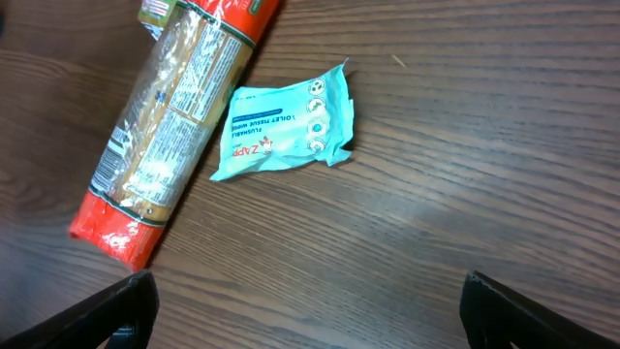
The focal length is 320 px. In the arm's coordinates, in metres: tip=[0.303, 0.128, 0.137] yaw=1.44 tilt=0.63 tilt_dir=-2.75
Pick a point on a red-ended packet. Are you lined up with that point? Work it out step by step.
Red-ended packet: at (203, 49)
Going straight down, the gripper lands at: (375, 241)
Offset right in the image: about -0.130 m
Offset up in the image: about 0.151 m
Image right, in the arm's axes = (cos(yaw), sin(yaw)) = (cos(1.44), sin(1.44)) = (0.130, 0.991)
Image up, in the arm's axes = (-sin(yaw), cos(yaw)) = (-0.991, 0.130)
Move = offset right * image right + offset up * image up = -0.130 * (0.130, 0.991) + 0.151 * (-0.991, 0.130) = (-0.167, -0.109) m
Goal = tip + move = (0.303, 0.128) + (-0.167, -0.109) = (0.136, 0.019) m
Distance to move = sqrt((-0.167)^2 + (-0.109)^2) = 0.199 m
Lined up (within 0.02 m)? 0.199 >= 0.02, so no
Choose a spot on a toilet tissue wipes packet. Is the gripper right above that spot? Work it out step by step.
Toilet tissue wipes packet: at (289, 122)
Going straight down, the gripper lands at: (375, 241)
Offset right in the image: about -0.056 m
Offset up in the image: about 0.085 m
Image right, in the arm's axes = (cos(yaw), sin(yaw)) = (cos(1.44), sin(1.44)) = (0.130, 0.991)
Image up, in the arm's axes = (-sin(yaw), cos(yaw)) = (-0.991, 0.130)
Move = offset right * image right + offset up * image up = -0.056 * (0.130, 0.991) + 0.085 * (-0.991, 0.130) = (-0.092, -0.044) m
Goal = tip + move = (0.303, 0.128) + (-0.092, -0.044) = (0.211, 0.084) m
Distance to move = sqrt((-0.092)^2 + (-0.044)^2) = 0.102 m
Lined up (within 0.02 m)? 0.102 >= 0.02, so no
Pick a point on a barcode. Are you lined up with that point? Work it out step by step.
Barcode: at (110, 163)
Going straight down, the gripper lands at: (375, 241)
Offset right in the image: about -0.223 m
Offset up in the image: about 0.061 m
Image right, in the arm's axes = (cos(yaw), sin(yaw)) = (cos(1.44), sin(1.44)) = (0.130, 0.991)
Image up, in the arm's axes = (-sin(yaw), cos(yaw)) = (-0.991, 0.130)
Move = offset right * image right + offset up * image up = -0.223 * (0.130, 0.991) + 0.061 * (-0.991, 0.130) = (-0.089, -0.213) m
Goal = tip + move = (0.303, 0.128) + (-0.089, -0.213) = (0.214, -0.085) m
Distance to move = sqrt((-0.089)^2 + (-0.213)^2) = 0.231 m
Lined up (within 0.02 m)? 0.231 >= 0.02, so no
